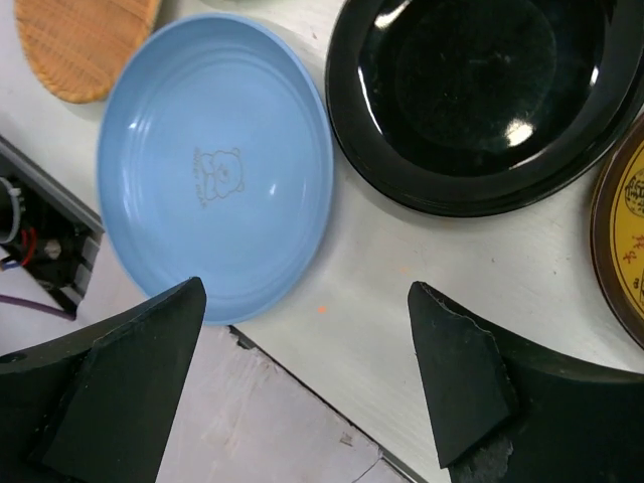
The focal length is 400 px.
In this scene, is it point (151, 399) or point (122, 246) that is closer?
point (151, 399)

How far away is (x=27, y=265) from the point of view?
39.7 cm

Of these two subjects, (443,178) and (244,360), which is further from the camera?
(244,360)

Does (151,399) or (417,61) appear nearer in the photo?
(151,399)

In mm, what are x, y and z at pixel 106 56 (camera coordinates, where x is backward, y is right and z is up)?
(-303, -168, 148)

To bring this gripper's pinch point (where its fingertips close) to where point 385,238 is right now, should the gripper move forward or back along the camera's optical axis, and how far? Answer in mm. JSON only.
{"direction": "forward", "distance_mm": 83}

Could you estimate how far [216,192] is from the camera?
28.5 cm

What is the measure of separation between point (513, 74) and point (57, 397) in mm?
217

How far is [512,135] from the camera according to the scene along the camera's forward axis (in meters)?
0.193

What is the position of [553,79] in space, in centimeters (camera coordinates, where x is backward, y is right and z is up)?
(-18.2, 10.8, 7.8)

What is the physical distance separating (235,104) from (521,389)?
0.837ft

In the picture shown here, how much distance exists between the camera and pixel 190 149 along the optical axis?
0.961ft

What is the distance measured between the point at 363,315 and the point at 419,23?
167 mm

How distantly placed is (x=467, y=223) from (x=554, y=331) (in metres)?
0.069

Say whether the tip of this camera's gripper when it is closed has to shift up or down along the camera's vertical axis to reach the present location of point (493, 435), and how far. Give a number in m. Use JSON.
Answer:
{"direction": "down", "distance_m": 0.022}

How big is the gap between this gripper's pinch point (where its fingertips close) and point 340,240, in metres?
0.100

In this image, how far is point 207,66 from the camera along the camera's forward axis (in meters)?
0.279

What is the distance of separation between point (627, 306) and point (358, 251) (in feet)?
0.441

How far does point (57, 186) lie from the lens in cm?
37.3

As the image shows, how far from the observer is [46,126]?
0.369 metres

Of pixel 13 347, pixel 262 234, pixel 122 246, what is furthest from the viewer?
pixel 13 347

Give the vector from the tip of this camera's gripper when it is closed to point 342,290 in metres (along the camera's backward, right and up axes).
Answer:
(-0.098, 0.019, -0.010)

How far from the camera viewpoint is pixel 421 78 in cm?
21.1

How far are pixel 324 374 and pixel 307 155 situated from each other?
14.3 cm

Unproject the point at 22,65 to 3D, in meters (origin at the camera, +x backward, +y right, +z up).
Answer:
(-0.378, -0.290, 0.176)

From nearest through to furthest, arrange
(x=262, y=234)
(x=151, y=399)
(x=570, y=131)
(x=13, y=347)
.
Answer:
(x=151, y=399), (x=570, y=131), (x=262, y=234), (x=13, y=347)

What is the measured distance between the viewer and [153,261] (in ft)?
1.016
